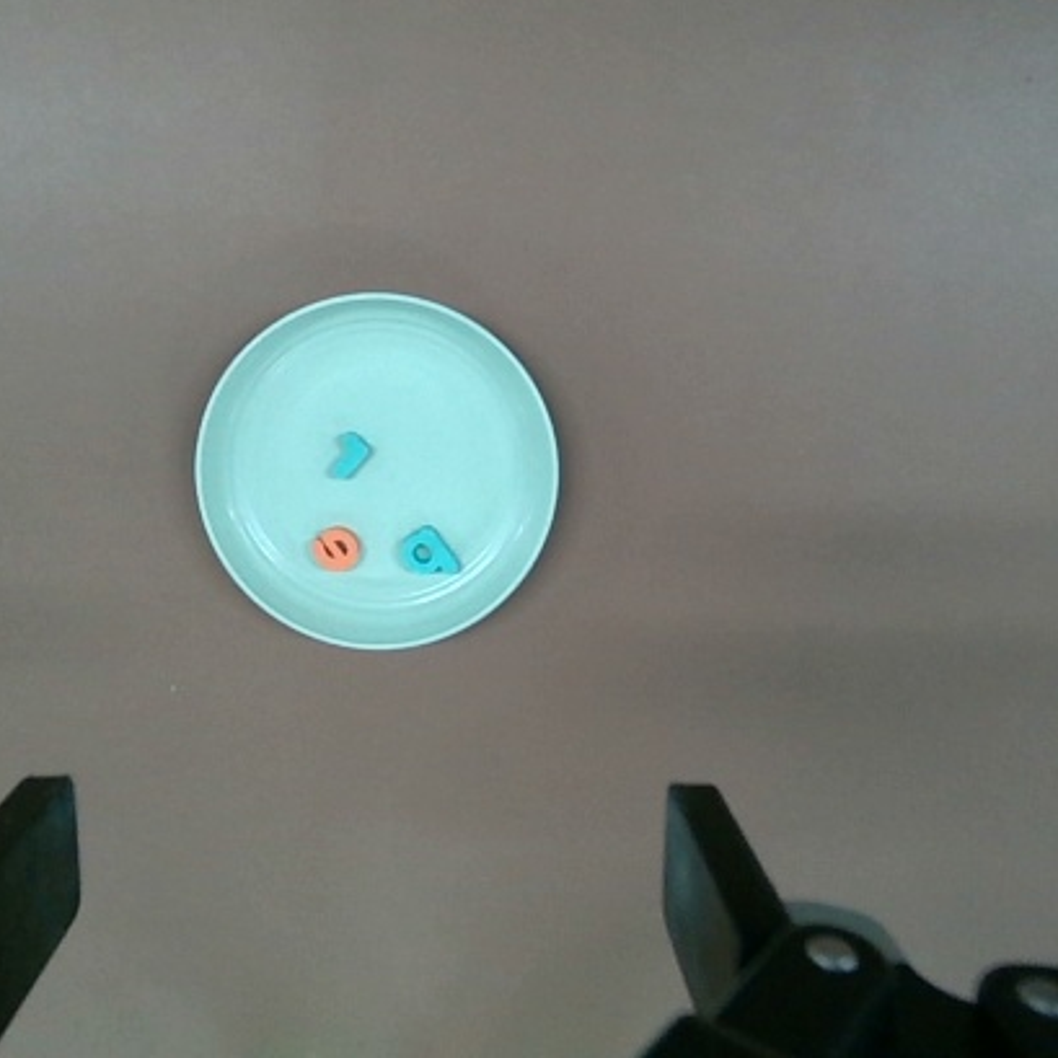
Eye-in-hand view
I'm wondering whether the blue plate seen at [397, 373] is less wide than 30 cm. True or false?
true
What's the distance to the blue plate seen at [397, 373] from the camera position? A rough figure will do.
approx. 56 cm
